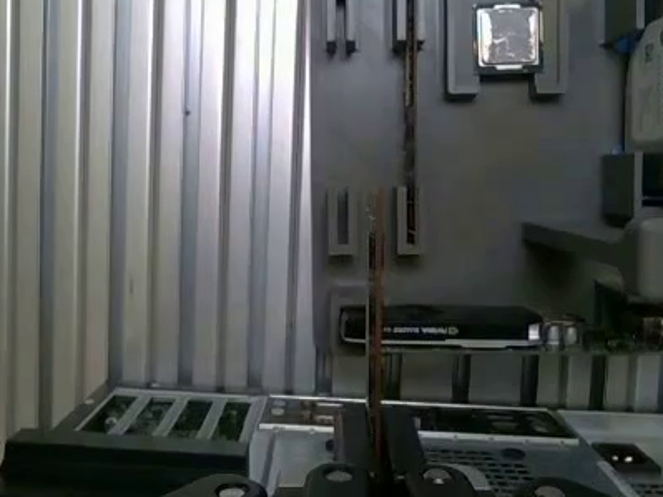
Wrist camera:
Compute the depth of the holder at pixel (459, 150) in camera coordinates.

0.35 m

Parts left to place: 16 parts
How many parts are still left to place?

16 parts

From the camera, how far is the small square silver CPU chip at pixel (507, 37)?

0.34 m

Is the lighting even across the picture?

No, the ridged metal wall on the left is bright while much of the right side and the bottom is darker.

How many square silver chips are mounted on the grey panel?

Just one

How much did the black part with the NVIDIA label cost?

Can't tell from the photo

